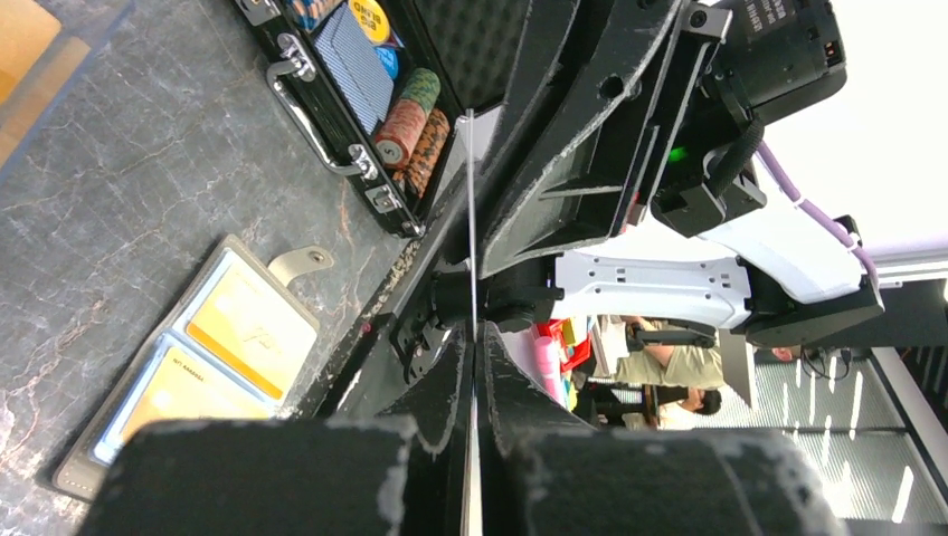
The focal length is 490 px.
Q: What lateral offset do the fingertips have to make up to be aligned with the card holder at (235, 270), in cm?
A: 15.3cm to the left.
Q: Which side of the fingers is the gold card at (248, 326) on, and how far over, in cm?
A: 14.8cm to the left.
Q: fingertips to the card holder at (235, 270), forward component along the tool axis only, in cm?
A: 11.3cm.
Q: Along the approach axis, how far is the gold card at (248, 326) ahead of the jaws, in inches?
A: 3.5in.
